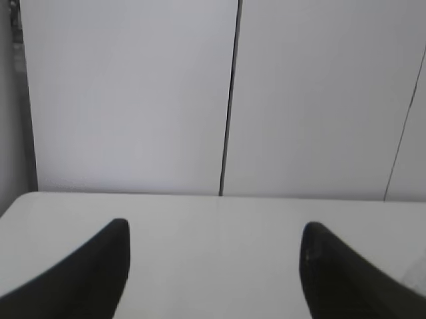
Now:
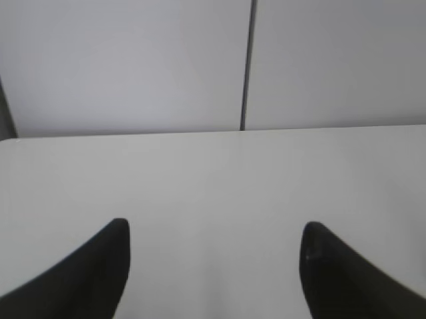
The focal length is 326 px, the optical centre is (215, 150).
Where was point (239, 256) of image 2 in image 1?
[251, 292]
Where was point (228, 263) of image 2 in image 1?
[243, 295]
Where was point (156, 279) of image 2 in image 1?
[192, 298]
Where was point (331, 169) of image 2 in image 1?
hidden
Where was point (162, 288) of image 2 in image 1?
[196, 305]
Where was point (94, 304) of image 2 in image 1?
on the gripper
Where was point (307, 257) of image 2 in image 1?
on the gripper
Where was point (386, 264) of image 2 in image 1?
hidden
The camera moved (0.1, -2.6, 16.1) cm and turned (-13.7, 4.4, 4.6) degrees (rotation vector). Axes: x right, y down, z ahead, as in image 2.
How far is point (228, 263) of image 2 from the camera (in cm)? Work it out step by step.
Match in image 1: (243, 295)
Lens distortion: small
Corrected for the turn = (243, 295) rotated by (13.7, -4.4, -4.6) degrees = (224, 207)
Shift in y = 207 - 263 = -56 px
Pixels from centre = 207 - 150 = 57 px
Depth = (focal length * move down - pixels from centre * move ahead) / shift = (326 * (-2.6) - 57 * 16.1) / (-56) = (-847.6 - 917.7) / (-56) = -1765.3 / (-56) = 31.5 cm
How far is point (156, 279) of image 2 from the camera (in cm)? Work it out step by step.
Match in image 1: (192, 298)
Lens distortion: small
Corrected for the turn = (192, 298) rotated by (13.7, -4.4, -4.6) degrees = (177, 215)
Shift in y = 215 - 279 = -64 px
Pixels from centre = 215 - 150 = 65 px
Depth = (focal length * move down - pixels from centre * move ahead) / shift = (326 * (-2.6) - 65 * 16.1) / (-64) = (-847.6 - 1046.5) / (-64) = -1894.1 / (-64) = 29.6 cm
